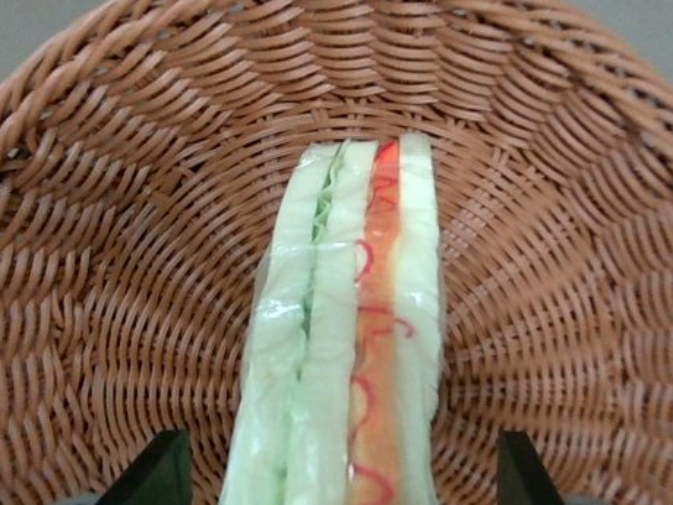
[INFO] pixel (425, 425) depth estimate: 0.130 m
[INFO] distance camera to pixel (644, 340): 0.205 m
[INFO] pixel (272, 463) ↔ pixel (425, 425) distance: 0.036 m
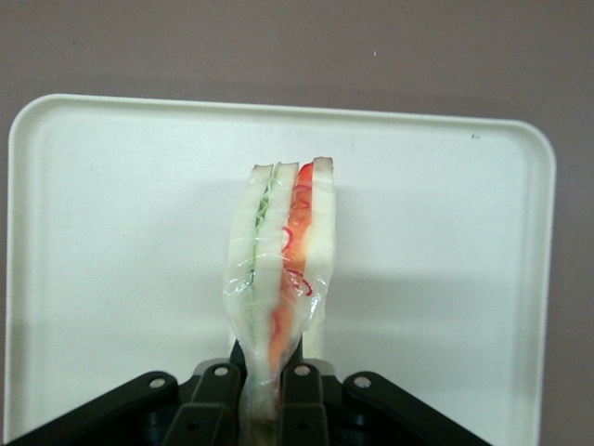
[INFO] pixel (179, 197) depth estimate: 0.256 m
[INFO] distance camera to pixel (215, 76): 0.257 m
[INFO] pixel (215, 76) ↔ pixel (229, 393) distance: 0.221 m
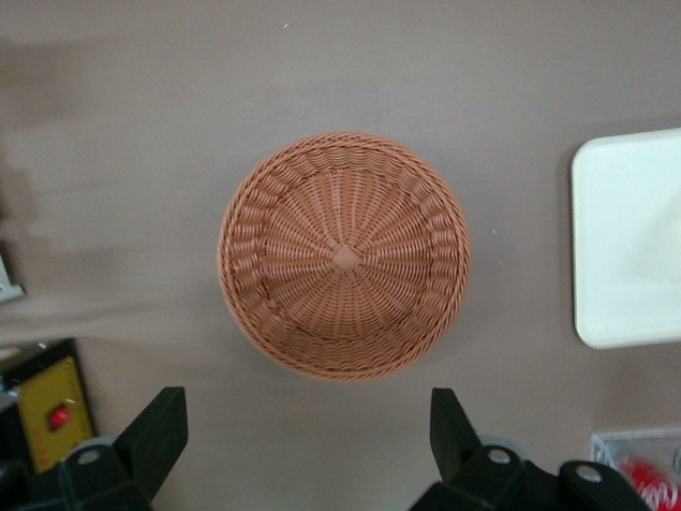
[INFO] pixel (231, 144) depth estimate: 0.521 m
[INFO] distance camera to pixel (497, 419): 0.568 m
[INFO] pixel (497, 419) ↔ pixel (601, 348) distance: 0.168 m
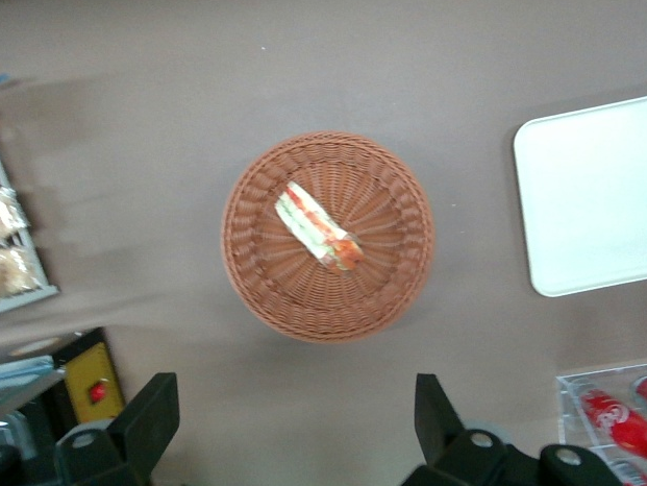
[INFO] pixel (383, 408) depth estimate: 0.645 m
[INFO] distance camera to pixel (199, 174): 0.611 m
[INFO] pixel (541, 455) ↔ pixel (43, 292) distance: 0.708 m
